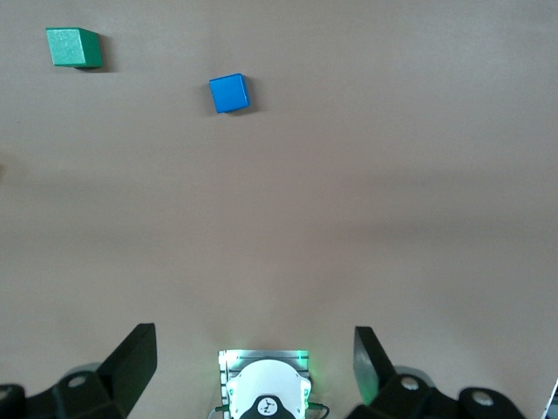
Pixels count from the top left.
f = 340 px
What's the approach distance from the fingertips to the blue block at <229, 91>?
Along the tool axis, the blue block at <229, 91> sits beyond the tool tip by 37.3 centimetres.
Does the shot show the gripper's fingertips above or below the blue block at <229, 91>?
The gripper's fingertips appear below the blue block at <229, 91> in the shot.
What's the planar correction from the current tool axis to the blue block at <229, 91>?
Before approaching the blue block at <229, 91>, the arm must first move 6.4 centimetres to the left and 19.9 centimetres up.
